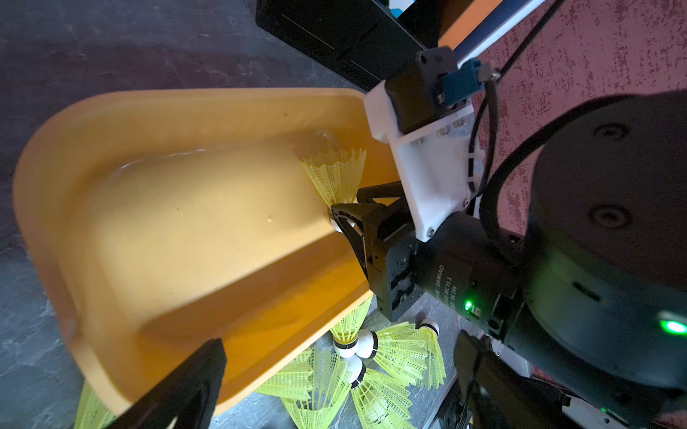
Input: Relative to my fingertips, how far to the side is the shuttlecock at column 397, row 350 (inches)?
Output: Right by 2.5 inches.
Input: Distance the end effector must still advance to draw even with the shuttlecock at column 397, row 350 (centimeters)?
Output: 11.3 centimeters.
